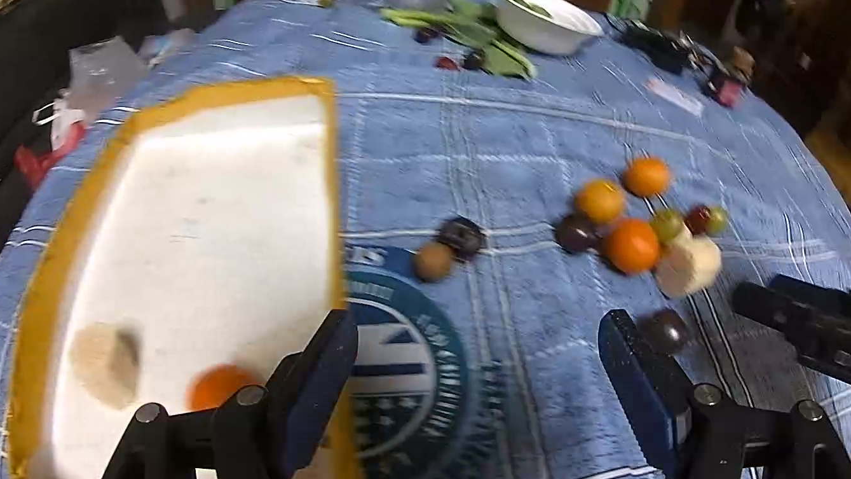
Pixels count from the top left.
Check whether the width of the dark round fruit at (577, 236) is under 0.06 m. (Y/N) Y
